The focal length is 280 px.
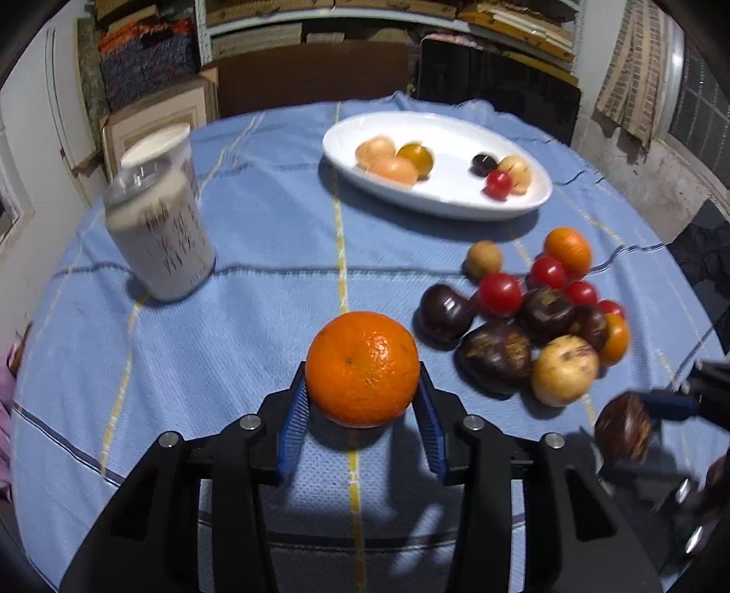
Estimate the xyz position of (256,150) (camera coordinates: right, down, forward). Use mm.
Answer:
(-143, -206, 326)

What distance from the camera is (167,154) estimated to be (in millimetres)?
168

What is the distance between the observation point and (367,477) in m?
0.116

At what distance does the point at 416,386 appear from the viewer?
102mm

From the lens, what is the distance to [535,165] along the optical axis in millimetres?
265

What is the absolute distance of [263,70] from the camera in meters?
0.823

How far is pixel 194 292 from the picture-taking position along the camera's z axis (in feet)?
0.584

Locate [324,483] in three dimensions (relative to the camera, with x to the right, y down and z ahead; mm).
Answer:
(-18, 87, 113)

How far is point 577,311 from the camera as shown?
14.4 centimetres

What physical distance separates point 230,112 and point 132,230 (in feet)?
3.919

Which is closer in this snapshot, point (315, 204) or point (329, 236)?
point (329, 236)

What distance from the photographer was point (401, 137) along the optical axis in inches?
12.95

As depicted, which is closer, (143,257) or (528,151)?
(143,257)

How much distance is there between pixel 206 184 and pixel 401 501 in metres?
0.345

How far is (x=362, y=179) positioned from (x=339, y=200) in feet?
0.118

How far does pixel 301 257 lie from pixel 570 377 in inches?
7.39

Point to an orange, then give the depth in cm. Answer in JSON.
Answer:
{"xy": [362, 367], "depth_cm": 9.2}
